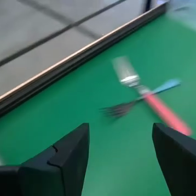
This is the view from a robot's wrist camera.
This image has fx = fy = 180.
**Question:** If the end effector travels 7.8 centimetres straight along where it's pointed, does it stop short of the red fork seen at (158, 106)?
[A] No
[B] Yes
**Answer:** [B] Yes

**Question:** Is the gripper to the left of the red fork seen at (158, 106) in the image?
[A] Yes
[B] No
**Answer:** [A] Yes

